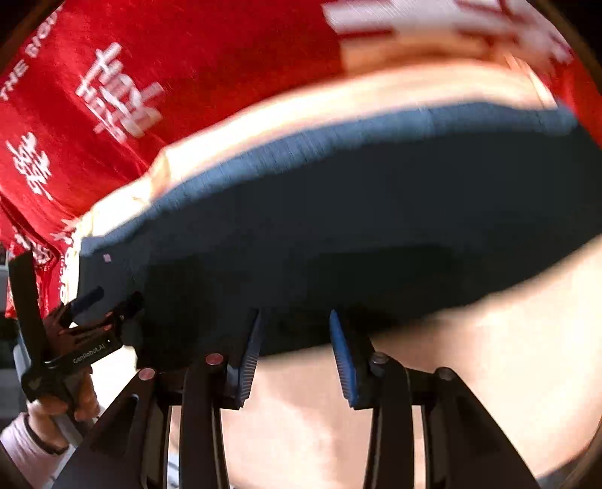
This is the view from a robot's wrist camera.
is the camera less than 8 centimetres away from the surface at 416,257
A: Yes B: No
B
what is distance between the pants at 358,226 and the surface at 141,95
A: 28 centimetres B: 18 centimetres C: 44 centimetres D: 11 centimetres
A
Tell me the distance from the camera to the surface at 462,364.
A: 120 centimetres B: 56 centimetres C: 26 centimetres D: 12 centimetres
D
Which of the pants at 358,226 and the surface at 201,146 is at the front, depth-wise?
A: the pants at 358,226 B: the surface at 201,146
A
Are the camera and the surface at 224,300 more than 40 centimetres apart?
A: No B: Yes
A
